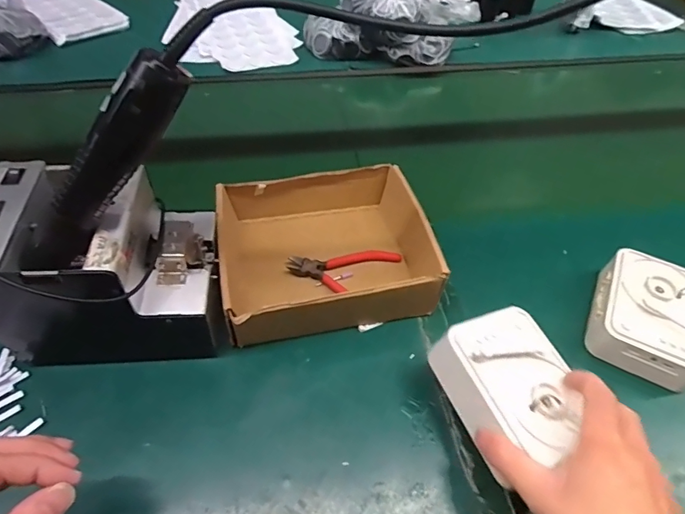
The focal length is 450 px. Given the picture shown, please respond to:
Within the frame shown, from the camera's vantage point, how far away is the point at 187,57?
788mm

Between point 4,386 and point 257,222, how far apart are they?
0.986 feet

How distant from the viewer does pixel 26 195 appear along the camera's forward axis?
1.216 ft

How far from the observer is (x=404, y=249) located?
531 millimetres

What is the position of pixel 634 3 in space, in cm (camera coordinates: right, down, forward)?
(66.0, -57.5, 106.5)

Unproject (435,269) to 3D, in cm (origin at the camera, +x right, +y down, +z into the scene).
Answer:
(8.9, 1.2, 44.4)

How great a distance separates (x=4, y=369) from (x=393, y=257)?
405mm

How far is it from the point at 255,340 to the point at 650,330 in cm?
38.0

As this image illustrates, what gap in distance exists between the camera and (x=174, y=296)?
0.39 meters

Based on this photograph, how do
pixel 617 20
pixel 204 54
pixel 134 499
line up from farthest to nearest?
pixel 617 20 → pixel 204 54 → pixel 134 499

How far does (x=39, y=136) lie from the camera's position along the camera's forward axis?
0.80m

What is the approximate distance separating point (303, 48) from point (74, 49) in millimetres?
431

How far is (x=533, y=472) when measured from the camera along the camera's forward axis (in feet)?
1.04

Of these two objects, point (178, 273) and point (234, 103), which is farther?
point (234, 103)

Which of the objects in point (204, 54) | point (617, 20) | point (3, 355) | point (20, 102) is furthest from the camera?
point (617, 20)

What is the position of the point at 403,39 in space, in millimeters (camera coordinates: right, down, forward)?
(106, -382, 805)

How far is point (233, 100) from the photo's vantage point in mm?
798

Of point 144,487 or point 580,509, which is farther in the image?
point 144,487

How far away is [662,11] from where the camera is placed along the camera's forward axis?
1.03 meters

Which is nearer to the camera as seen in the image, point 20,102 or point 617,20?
point 20,102

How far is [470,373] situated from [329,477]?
0.15 metres

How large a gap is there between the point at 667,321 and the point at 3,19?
106.0cm

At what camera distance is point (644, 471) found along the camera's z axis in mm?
298
